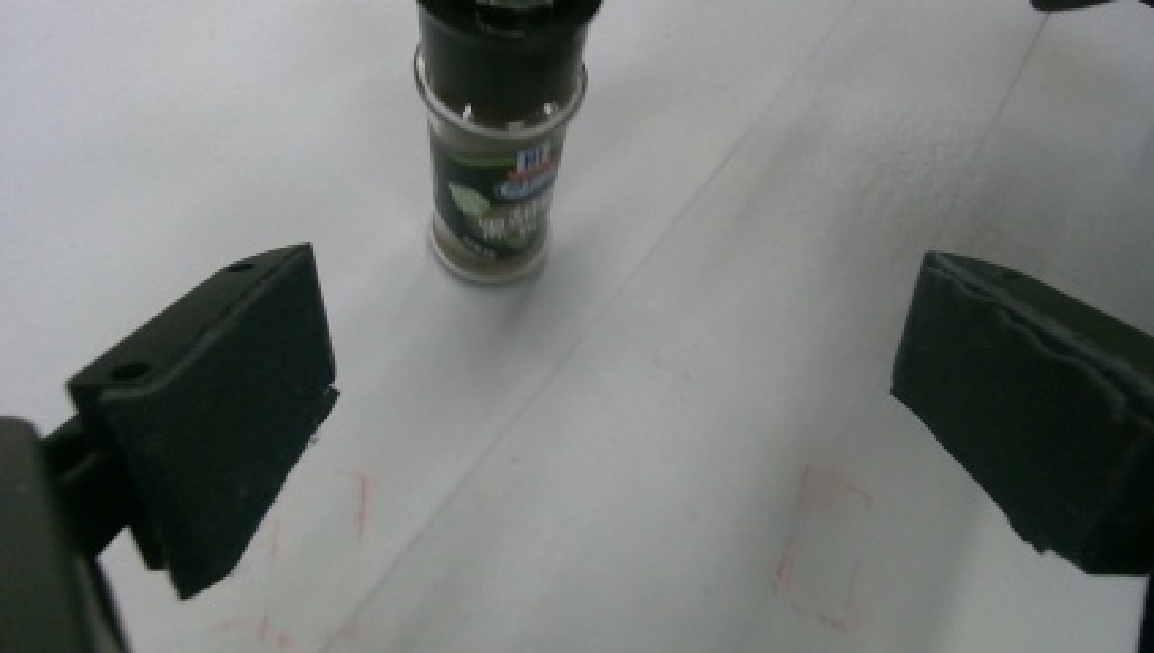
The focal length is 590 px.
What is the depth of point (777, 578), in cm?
17.8
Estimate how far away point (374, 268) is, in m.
0.201
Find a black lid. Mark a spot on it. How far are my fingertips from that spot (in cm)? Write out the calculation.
Where the fingertips would meet: at (603, 301), depth ≈ 10.8 cm
Black lid: at (502, 47), depth ≈ 11.8 cm
Forward = object depth − fingertip depth = 11.8 − 10.8 = 1.0 cm
Right of the fingertips ≈ -2.0 cm
Down from the fingertips ≈ -5.1 cm
Distance = √(forward² + right² + down²) = √(1.0² + (-2.0)² + (-5.1)²) = 5.6 cm
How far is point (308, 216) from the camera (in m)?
0.206
